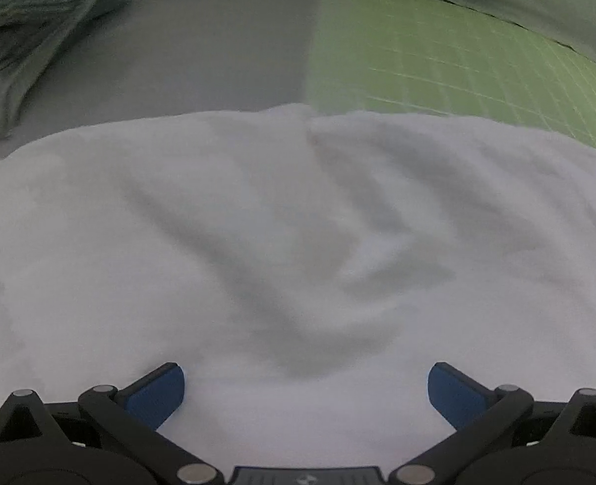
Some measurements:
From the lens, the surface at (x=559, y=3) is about 376 millimetres away.
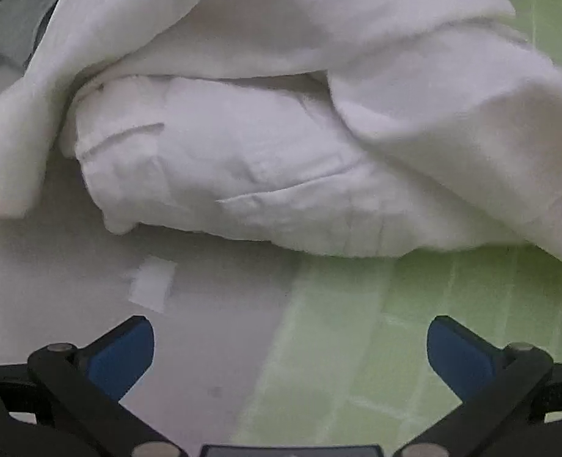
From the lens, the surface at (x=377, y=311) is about 255 millimetres away.
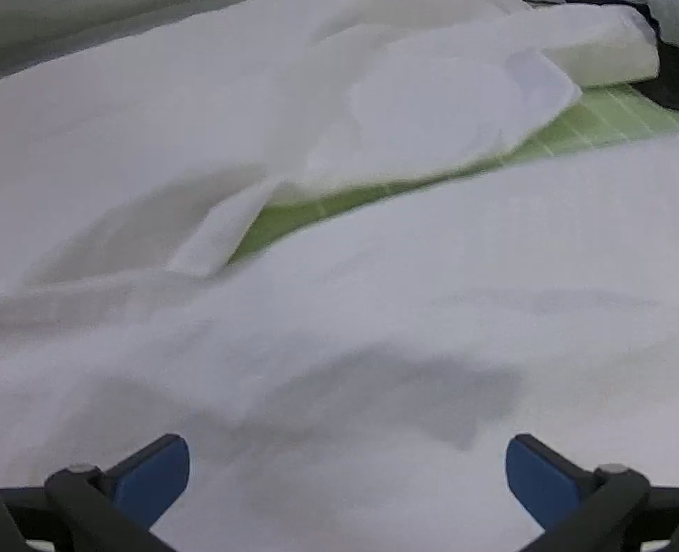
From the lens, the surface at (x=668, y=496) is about 73 millimetres away.
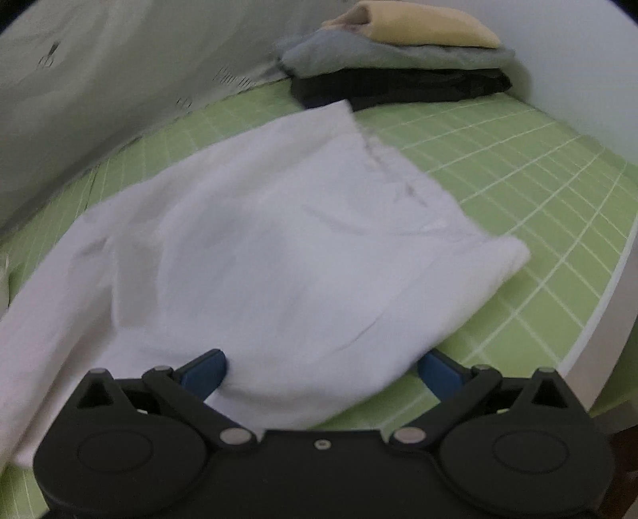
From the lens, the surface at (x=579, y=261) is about 167 millimetres away.
